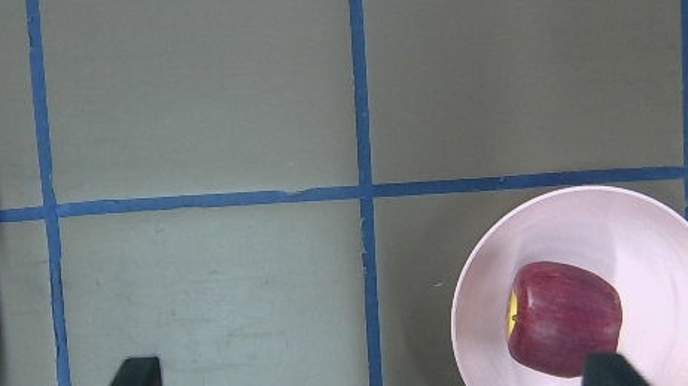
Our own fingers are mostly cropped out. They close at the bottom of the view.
the apple lateral position vs fingertips:
14 cm right.
the bowl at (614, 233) left or right of hand:
Right.
the apple camera distance:
45 cm.
